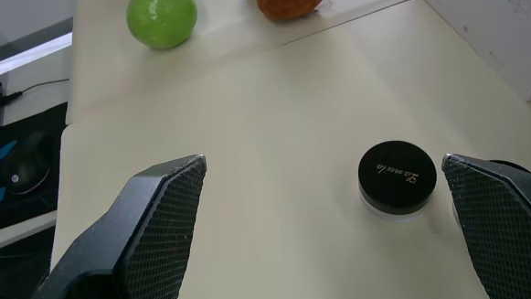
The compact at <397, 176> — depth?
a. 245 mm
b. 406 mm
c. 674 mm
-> a
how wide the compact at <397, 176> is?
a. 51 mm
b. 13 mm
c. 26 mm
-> a
